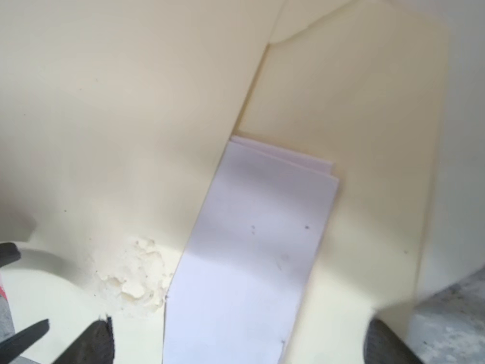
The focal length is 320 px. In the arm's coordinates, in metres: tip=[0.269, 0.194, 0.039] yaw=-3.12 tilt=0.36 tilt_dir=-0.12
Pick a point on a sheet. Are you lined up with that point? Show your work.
Sheet: at (248, 257)
Going straight down, the gripper lands at: (249, 282)
Gap right in the image ≈ 0.000 m
Gap up in the image ≈ 0.010 m
Image right, in the arm's axes = (cos(yaw), sin(yaw)) = (cos(-3.12), sin(-3.12)) = (-1.000, -0.022)
Image up, in the arm's axes = (-sin(yaw), cos(yaw)) = (0.022, -1.000)
Move = gap right × image right + gap up × image up = 0.000 × (-1.000, -0.022) + 0.010 × (0.022, -1.000) = (0.000, -0.010) m
Goal = tip + move = (0.269, 0.194) + (0.000, -0.010) = (0.269, 0.184) m
Distance to move = √(0.000² + (-0.010)²) = 0.010 m
Lined up (within 0.02 m)? 0.010 < 0.02, so yes
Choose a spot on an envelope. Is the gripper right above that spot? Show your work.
Envelope: at (135, 41)
Going straight down, the gripper lands at: (249, 282)
Gap right in the image ≈ -0.034 m
Gap up in the image ≈ 0.074 m
Image right, in the arm's axes = (cos(yaw), sin(yaw)) = (cos(-3.12), sin(-3.12)) = (-1.000, -0.022)
Image up, in the arm's axes = (-sin(yaw), cos(yaw)) = (0.022, -1.000)
Move = gap right × image right + gap up × image up = -0.034 × (-1.000, -0.022) + 0.074 × (0.022, -1.000) = (0.036, -0.073) m
Goal = tip + move = (0.269, 0.194) + (0.036, -0.073) = (0.305, 0.121) m
Distance to move = √(0.036² + (-0.073)²) = 0.081 m
Lined up (within 0.02 m)? 0.081 ≥ 0.02, so no
